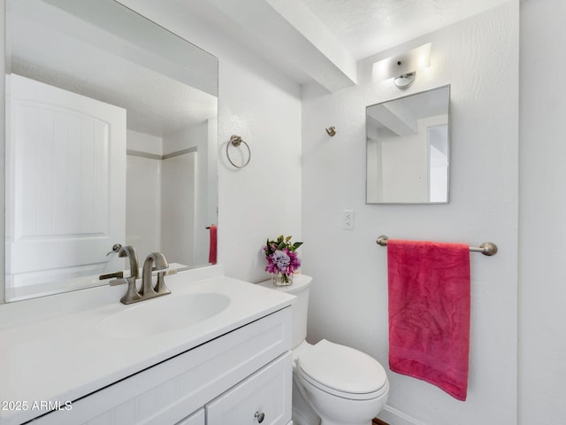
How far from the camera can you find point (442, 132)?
4.26 feet

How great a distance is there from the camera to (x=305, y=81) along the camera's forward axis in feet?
6.04

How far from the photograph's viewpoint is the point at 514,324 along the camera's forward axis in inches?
45.0

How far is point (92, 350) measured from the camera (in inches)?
24.9

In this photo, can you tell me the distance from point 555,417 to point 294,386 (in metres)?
1.14

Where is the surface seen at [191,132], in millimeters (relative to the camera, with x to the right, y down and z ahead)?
(-444, -388, 1253)

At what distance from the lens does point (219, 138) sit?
1.34 m

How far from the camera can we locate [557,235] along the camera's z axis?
3.57 ft

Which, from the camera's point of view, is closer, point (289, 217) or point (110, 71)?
point (110, 71)

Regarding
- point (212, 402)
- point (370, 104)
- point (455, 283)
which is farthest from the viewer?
point (370, 104)

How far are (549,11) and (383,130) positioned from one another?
0.78 m

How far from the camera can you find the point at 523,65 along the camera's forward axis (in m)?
1.16

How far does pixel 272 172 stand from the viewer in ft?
5.45

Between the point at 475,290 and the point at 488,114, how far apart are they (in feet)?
2.71

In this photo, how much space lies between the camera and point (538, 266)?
44.5 inches

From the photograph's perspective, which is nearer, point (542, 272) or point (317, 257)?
point (542, 272)

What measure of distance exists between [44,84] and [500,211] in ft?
6.09

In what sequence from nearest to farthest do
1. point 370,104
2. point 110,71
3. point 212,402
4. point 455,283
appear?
point 212,402 < point 110,71 < point 455,283 < point 370,104

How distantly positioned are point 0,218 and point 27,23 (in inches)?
24.8

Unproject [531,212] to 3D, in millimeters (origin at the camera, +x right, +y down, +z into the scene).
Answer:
(1099, 2, 1142)

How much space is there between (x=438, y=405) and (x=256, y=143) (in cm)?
172

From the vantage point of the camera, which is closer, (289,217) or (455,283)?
(455,283)

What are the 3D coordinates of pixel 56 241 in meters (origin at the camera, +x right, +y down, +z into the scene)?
(-0.79, 0.10, 0.90)
